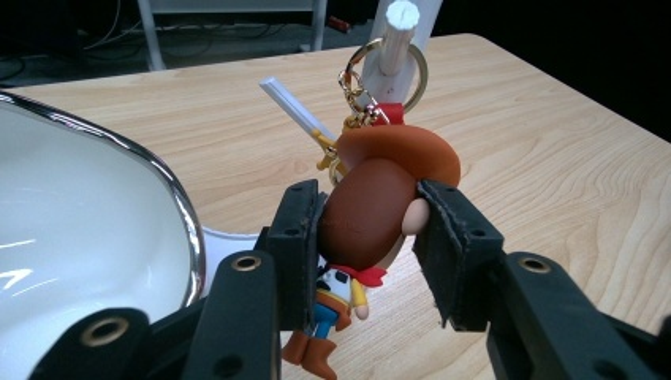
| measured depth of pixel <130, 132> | 27.4 cm |
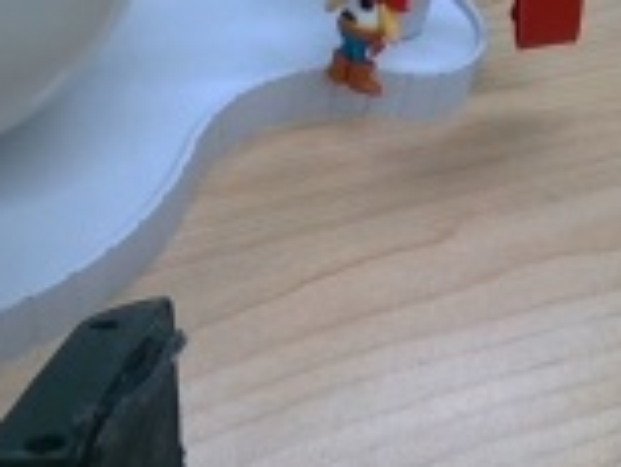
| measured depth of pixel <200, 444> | 16.7 cm |
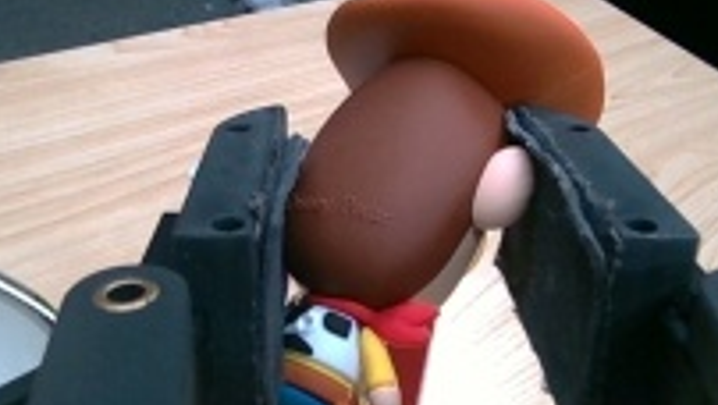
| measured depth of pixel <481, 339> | 34.5 cm |
